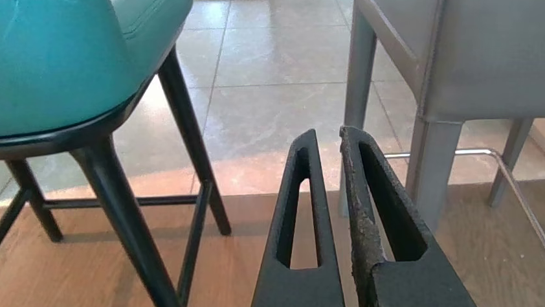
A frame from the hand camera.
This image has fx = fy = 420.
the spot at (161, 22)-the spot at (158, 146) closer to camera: the spot at (161, 22)
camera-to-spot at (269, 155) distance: 124.0 centimetres
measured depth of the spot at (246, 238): 99.5 centimetres
